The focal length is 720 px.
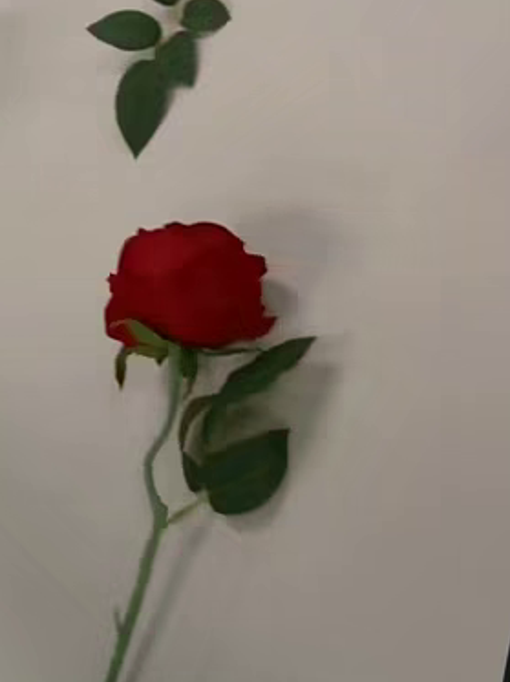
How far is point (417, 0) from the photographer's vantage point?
39.8 cm

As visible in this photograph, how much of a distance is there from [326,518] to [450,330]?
10.2 cm

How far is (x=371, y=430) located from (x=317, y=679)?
0.351 feet

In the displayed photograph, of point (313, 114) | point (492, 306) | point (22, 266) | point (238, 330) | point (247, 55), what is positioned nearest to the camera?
point (492, 306)

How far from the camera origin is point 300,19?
449 mm

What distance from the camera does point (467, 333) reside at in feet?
1.067

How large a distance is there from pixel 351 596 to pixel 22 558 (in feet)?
0.736

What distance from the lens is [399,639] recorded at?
0.995ft

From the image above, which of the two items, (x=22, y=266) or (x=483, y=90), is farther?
(x=22, y=266)

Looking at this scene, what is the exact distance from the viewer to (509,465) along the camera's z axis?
0.981 ft

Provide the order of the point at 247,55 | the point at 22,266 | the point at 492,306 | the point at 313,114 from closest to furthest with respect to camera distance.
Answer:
the point at 492,306, the point at 313,114, the point at 247,55, the point at 22,266

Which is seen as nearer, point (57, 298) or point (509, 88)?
point (509, 88)

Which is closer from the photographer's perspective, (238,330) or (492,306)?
(492,306)

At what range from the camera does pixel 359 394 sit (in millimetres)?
346

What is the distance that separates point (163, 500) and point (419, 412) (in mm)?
149

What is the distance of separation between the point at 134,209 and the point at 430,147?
0.695 ft

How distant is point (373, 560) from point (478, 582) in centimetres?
4.4

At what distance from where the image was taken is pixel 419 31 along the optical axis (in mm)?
390

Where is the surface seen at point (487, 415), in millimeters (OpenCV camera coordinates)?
(95, 30, 310)

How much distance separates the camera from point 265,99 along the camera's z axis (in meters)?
0.445

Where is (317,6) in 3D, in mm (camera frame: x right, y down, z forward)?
(40, -213, 445)

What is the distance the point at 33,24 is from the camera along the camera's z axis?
67.5cm

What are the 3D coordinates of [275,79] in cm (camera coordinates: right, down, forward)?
(1.3, -16.6, 44.6)
